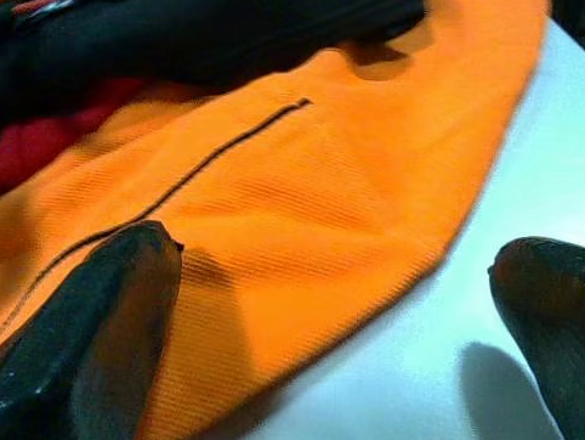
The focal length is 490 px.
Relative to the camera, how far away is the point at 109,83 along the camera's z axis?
0.557 ft

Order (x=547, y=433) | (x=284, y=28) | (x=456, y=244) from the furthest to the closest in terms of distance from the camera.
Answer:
1. (x=284, y=28)
2. (x=456, y=244)
3. (x=547, y=433)

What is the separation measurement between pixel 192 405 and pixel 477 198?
0.091 metres

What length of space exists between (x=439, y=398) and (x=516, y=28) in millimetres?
146

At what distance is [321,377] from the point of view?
11.0 centimetres

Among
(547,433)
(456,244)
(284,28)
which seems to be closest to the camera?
(547,433)

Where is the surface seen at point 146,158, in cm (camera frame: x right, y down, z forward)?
(-4.3, -1.8, 14.5)

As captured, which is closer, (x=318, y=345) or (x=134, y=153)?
(x=318, y=345)

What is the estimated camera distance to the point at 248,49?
170 millimetres

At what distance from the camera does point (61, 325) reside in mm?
66

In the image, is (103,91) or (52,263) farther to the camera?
(103,91)

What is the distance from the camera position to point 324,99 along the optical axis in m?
0.142

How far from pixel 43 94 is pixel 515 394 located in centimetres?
16.7

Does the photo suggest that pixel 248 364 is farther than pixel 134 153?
No

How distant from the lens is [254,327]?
0.108m

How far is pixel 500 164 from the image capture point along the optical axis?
144 millimetres

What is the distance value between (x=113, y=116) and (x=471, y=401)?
14.1 centimetres

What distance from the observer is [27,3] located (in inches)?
6.54

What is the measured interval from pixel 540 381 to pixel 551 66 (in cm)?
13.0

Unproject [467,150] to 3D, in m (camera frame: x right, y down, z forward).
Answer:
(0.051, -0.020, 0.141)

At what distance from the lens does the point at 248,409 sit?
10.7 cm

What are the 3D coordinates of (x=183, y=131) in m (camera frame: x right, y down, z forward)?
(-0.032, -0.026, 0.143)
